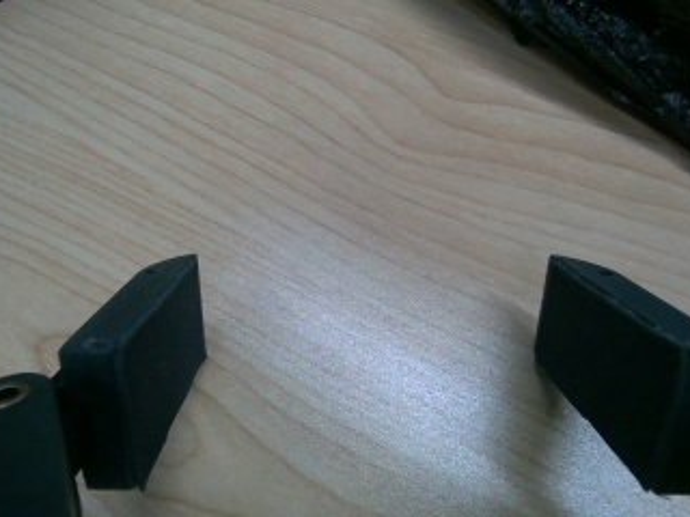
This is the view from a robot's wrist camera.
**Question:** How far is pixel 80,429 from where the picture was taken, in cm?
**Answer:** About 6.0 cm.

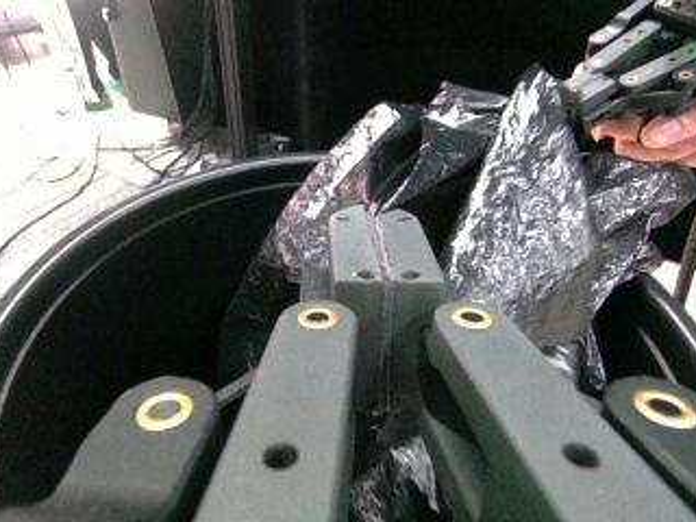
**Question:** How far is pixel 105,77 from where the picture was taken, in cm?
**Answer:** About 221.8 cm.

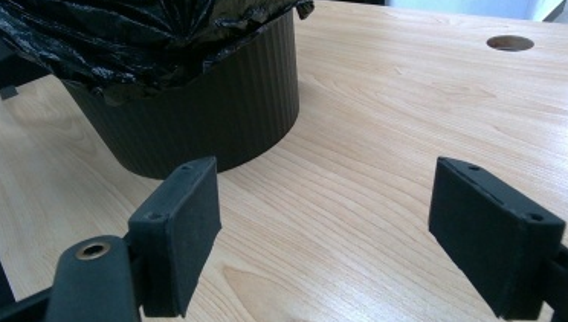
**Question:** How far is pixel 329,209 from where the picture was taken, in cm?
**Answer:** About 23.4 cm.

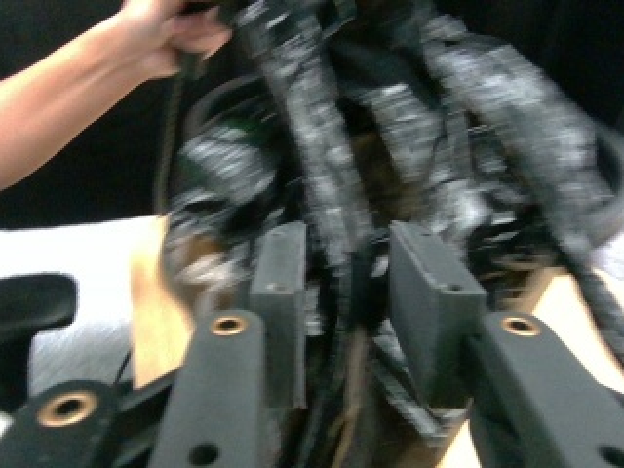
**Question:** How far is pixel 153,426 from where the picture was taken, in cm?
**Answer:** About 6.2 cm.

